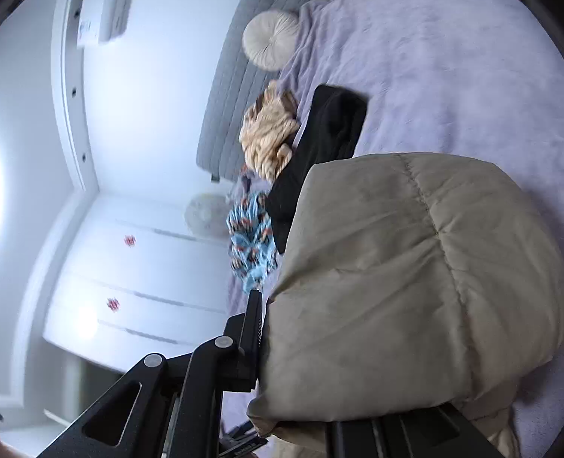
Compute the depth of pixel (434, 76) in camera coordinates.
A) 214 millimeters
B) 627 millimeters
C) 366 millimeters
Answer: A
Roughly how far is pixel (434, 76) from pixel (305, 142) in the actual scene?
A) 441 millimeters
B) 967 millimeters
C) 92 millimeters
D) 201 millimeters
Answer: A
Depth to pixel (192, 363), please.
A) 41 millimeters
B) 62 millimeters
Answer: B
